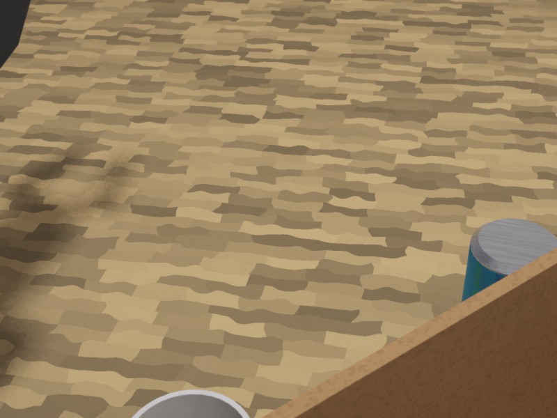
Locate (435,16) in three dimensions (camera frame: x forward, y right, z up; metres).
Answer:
(1.046, 0.214, 0.262)

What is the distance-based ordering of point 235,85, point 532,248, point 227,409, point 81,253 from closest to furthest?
point 227,409 → point 532,248 → point 81,253 → point 235,85

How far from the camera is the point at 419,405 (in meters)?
0.366

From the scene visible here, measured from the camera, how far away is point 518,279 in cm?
36.8

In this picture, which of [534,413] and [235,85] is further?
[235,85]

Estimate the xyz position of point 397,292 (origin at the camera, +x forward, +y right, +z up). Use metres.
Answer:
(0.610, 0.094, -0.067)

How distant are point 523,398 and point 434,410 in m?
0.086

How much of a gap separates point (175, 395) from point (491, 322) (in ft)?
0.540

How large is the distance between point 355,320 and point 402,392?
0.238 meters

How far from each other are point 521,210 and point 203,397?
399 millimetres

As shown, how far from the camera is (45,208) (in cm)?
72.0

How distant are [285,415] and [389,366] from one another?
5.3 centimetres

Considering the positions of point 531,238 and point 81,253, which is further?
point 81,253

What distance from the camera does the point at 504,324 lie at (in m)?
0.376

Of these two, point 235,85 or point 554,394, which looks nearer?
point 554,394

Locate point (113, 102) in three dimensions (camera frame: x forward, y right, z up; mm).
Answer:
(882, -189, 122)

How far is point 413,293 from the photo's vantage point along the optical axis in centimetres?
60.9

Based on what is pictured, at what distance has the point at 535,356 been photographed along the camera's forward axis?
41.6 cm

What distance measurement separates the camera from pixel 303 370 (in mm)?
550

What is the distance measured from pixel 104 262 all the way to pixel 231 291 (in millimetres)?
118

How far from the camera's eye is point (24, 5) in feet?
1.209

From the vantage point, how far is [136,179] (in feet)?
2.473

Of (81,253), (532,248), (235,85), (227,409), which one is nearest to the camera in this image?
(227,409)
